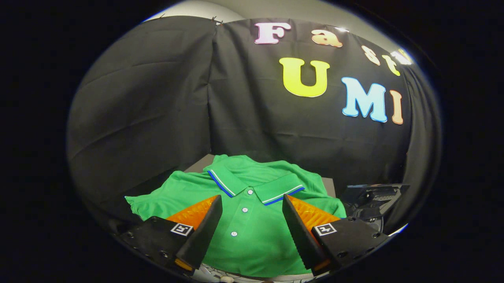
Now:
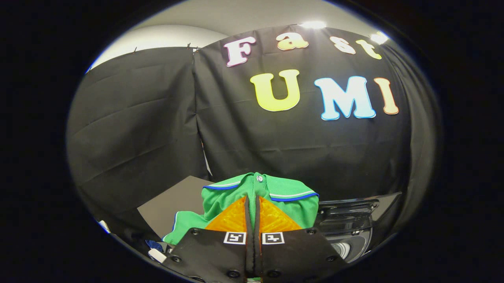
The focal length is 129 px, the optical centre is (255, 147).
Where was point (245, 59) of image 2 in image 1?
[276, 40]
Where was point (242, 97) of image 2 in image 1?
[267, 75]
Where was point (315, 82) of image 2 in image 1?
[343, 79]
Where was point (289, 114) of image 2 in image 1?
[313, 102]
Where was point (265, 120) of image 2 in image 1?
[287, 103]
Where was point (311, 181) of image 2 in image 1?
[319, 170]
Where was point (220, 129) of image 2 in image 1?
[234, 104]
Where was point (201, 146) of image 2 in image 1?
[207, 119]
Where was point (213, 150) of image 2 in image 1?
[221, 127]
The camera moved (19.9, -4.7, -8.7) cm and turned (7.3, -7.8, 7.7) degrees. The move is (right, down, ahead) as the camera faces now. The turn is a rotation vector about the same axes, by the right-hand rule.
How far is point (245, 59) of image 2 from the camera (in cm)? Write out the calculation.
Match in image 1: (276, 40)
Lens distortion: too large to triangulate
Estimated depth ≈ 74.3 cm
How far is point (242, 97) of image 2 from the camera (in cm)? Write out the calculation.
Match in image 1: (267, 75)
Lens distortion: too large to triangulate
Estimated depth ≈ 83.3 cm
